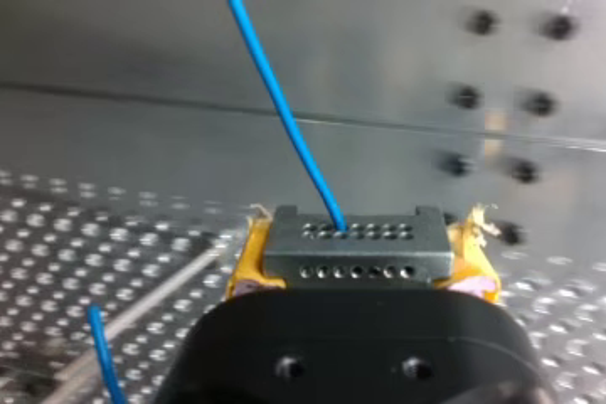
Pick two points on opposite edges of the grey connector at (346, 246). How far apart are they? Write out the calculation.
Actual size ≈ 4.2 cm
Endpoints: (265, 246), (450, 246)
Apparent size = 450 - 265 = 185 px
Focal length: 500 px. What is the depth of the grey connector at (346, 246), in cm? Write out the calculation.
Depth = focal length × actual size / apparent size = 500 × 4.2 / 185 = 11.4 cm
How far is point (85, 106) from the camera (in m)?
0.273
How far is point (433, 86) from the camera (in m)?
0.224
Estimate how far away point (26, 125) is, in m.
0.287
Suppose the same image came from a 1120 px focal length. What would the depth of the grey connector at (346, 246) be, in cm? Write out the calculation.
Depth = focal length × actual size / apparent size = 1120 × 4.2 / 185 = 25.4 cm
